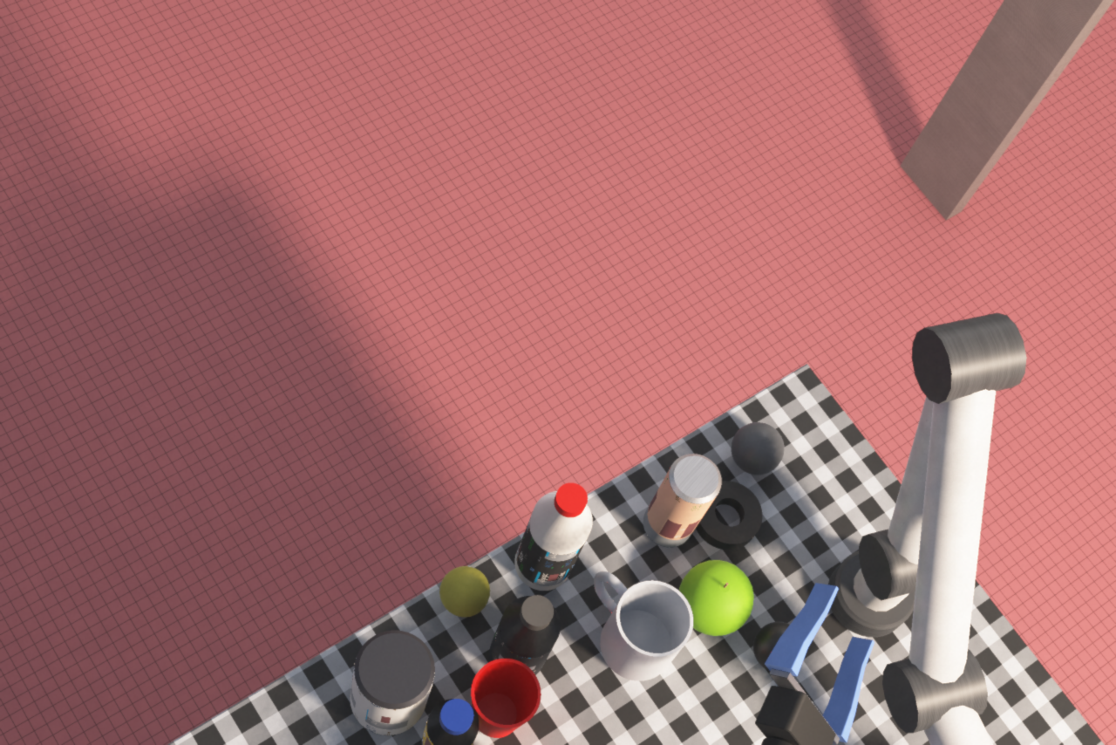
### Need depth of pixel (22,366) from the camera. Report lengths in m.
2.58 meters

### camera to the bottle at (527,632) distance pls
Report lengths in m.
1.46 meters

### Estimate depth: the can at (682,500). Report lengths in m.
1.53 meters

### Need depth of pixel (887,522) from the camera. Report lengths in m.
1.70 meters

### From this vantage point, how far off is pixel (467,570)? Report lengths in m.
1.55 meters

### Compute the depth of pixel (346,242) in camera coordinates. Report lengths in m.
2.77 meters

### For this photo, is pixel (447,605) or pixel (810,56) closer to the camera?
Pixel (447,605)

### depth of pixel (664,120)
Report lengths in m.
3.00 meters

